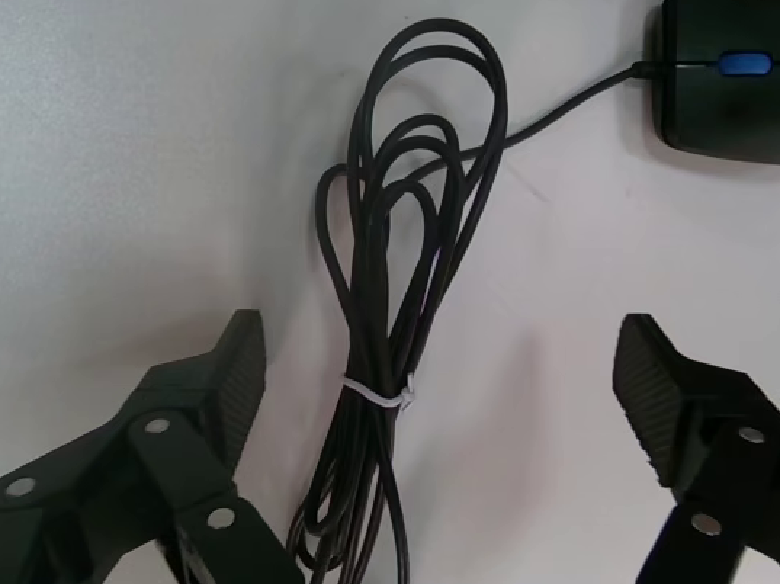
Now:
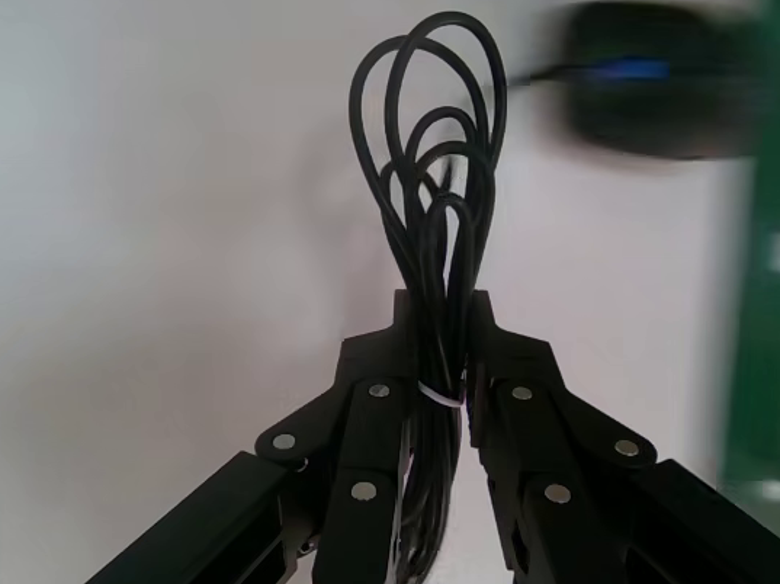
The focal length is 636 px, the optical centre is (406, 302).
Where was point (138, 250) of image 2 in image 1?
[240, 247]
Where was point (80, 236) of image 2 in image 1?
[179, 231]
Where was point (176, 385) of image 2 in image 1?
[279, 397]
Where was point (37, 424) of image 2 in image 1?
hidden
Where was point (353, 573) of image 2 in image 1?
on the gripper
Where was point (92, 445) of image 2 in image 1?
hidden
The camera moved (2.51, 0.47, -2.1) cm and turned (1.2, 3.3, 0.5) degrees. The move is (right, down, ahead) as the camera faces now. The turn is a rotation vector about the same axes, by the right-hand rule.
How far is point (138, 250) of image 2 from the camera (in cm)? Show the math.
Match in image 1: (240, 247)
Lens distortion: small
With the camera's turn undone = (240, 247) rotated by (-1.2, -3.3, -0.5) degrees = (200, 261)
Parallax in x = 200 - 138 = 62 px
Pixels from centre = 200 - 406 = -206 px
Depth = (focal length * move right - pixels from centre * move ahead) / parallax = (636 * 2.51 - (-206) * (-2.1)) / 62 = (1596.36 - 432.6) / 62 = 1163.76 / 62 = 18.8 cm
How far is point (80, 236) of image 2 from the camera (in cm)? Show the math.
Match in image 1: (179, 231)
Lens distortion: small
With the camera's turn undone = (179, 231) rotated by (-1.2, -3.3, -0.5) degrees = (137, 245)
Parallax in x = 137 - 80 = 57 px
Pixels from centre = 137 - 406 = -269 px
Depth = (focal length * move right - pixels from centre * move ahead) / parallax = (636 * 2.51 - (-269) * (-2.1)) / 57 = (1596.36 - 564.9) / 57 = 1031.46 / 57 = 18.1 cm
